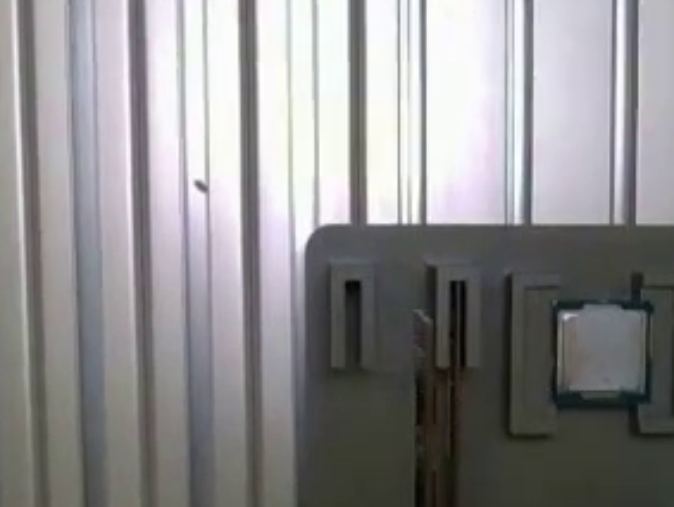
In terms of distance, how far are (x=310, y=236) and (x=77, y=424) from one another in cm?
11.1

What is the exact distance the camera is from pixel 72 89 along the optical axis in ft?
1.142

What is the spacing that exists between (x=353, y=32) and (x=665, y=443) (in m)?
0.189

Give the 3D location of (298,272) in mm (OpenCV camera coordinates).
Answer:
(-14, 7, 347)

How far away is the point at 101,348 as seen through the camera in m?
0.346

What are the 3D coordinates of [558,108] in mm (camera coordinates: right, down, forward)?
(81, -53, 348)

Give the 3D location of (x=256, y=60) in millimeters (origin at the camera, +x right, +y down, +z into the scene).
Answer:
(-29, -69, 348)

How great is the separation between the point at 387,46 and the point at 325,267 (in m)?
0.084

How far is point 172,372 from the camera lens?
34.6cm

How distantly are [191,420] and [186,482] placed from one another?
23 millimetres

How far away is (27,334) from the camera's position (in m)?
0.345

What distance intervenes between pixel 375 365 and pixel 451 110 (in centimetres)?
9.7

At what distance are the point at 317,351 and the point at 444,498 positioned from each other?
7.1cm

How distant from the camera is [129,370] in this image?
0.346m

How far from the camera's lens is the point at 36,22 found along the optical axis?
0.347 metres

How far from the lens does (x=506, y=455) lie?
0.339 metres

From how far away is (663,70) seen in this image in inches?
13.74

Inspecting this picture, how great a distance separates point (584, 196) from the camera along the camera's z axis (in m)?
0.348
